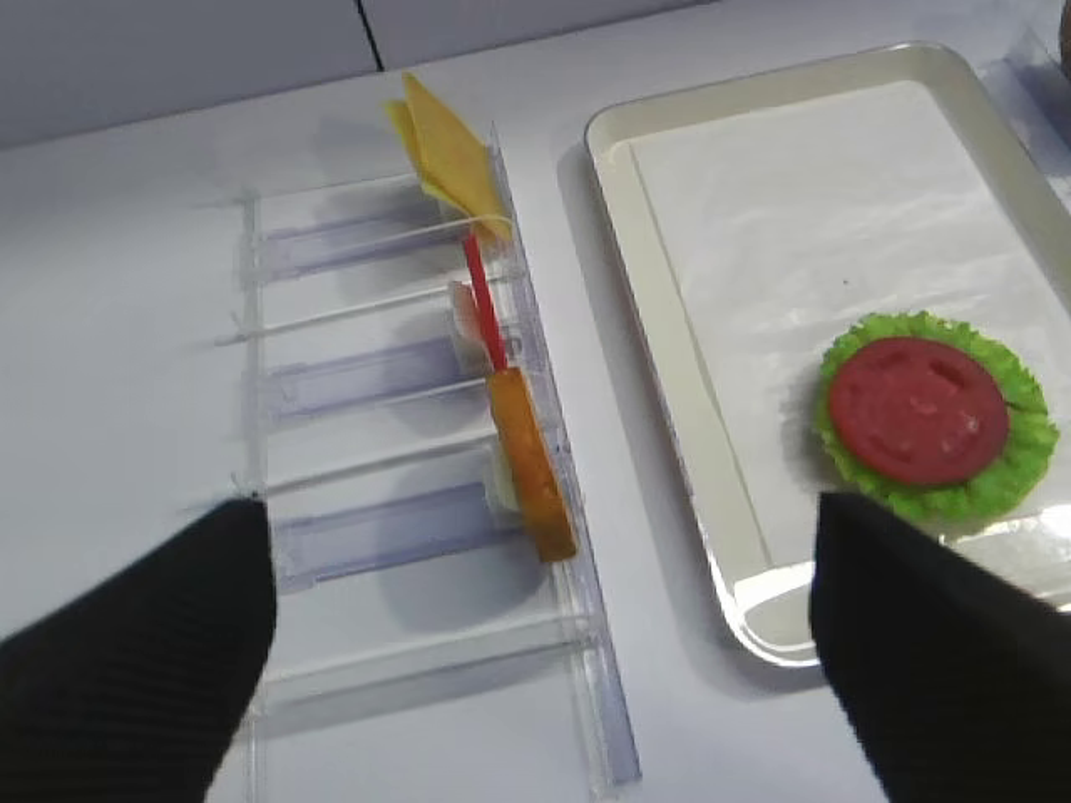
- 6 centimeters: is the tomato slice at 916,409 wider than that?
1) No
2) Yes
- 2
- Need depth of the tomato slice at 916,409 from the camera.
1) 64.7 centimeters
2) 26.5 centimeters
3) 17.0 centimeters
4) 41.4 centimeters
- 4
